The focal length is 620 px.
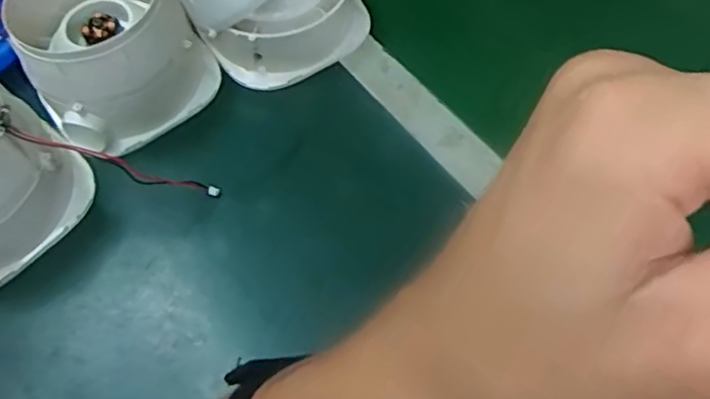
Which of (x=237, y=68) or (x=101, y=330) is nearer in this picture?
(x=101, y=330)

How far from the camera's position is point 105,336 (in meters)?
0.43

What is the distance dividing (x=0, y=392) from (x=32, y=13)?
0.930ft

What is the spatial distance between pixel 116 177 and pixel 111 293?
0.305 ft

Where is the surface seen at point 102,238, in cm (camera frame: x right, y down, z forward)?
(-18.7, 2.8, 46.4)

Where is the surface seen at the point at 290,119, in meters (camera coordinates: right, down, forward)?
(-0.054, -0.067, 0.516)

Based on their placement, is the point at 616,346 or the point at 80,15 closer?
the point at 616,346

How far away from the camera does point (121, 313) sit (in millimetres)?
437

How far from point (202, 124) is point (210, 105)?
0.02 metres

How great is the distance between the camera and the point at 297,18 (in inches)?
19.60

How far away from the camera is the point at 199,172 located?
1.607 ft

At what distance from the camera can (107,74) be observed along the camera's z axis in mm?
448

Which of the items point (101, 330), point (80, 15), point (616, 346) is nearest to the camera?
point (616, 346)

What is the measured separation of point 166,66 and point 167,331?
7.78 inches

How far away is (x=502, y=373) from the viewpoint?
0.435 ft

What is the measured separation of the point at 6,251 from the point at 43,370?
0.293 feet

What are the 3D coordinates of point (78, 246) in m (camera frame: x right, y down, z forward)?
(-0.205, 0.034, 0.465)

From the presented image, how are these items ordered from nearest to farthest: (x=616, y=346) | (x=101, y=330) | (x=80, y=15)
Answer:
(x=616, y=346) → (x=101, y=330) → (x=80, y=15)

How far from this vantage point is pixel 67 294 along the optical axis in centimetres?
44.6

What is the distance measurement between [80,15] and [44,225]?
6.45 inches

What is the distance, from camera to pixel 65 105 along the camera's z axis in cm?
45.4

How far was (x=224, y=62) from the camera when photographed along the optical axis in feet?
1.70

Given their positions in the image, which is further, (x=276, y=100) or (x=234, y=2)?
(x=276, y=100)
